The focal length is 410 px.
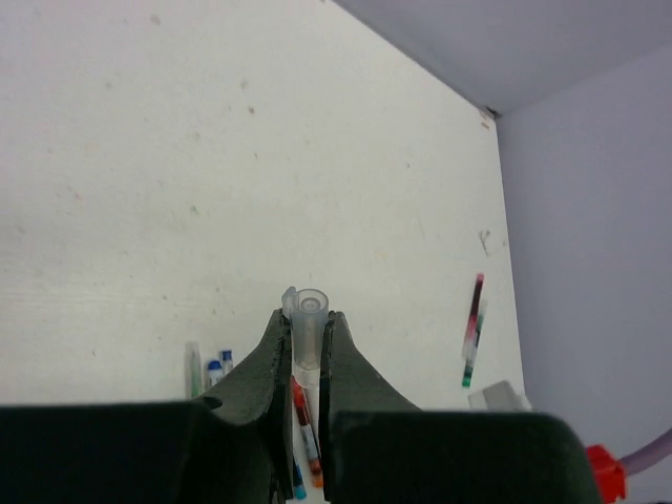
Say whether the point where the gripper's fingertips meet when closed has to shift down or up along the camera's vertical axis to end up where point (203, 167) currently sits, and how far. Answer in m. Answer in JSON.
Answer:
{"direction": "up", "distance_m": 0.101}

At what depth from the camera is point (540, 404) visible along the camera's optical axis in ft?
2.298

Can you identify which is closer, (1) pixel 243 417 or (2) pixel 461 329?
(1) pixel 243 417

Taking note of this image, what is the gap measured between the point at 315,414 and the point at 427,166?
0.385 m

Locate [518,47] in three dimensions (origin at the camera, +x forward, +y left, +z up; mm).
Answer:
(645, -280, 330)

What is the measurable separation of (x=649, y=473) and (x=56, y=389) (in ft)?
2.435

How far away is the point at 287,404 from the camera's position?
0.270 feet

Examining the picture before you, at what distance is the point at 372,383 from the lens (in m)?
0.087

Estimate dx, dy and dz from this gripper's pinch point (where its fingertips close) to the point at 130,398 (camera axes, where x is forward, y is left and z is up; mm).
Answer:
(136, 140, -76)

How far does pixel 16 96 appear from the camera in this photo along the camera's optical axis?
27.2cm

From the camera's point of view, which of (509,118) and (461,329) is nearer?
(461,329)

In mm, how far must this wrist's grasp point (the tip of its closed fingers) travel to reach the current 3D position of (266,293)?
235

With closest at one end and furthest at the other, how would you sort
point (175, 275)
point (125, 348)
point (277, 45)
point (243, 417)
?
point (243, 417) < point (125, 348) < point (175, 275) < point (277, 45)

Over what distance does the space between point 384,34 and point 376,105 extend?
0.139 metres

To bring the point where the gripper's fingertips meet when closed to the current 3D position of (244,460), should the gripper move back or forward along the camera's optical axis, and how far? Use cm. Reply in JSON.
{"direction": "back", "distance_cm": 10.1}

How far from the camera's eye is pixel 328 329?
12.8 cm

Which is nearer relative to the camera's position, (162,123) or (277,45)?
(162,123)

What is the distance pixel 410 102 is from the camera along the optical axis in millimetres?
599

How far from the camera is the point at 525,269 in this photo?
29.68 inches

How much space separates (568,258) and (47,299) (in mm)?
733

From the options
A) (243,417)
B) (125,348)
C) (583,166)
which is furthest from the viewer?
(583,166)

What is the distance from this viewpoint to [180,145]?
0.345 meters

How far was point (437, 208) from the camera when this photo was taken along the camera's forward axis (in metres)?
0.596

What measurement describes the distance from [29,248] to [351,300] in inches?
11.21

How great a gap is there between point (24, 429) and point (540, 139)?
881 millimetres

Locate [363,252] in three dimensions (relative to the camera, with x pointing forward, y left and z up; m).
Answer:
(0.473, -0.025, 0.003)

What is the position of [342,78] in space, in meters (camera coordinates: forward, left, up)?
(0.507, 0.000, 0.220)
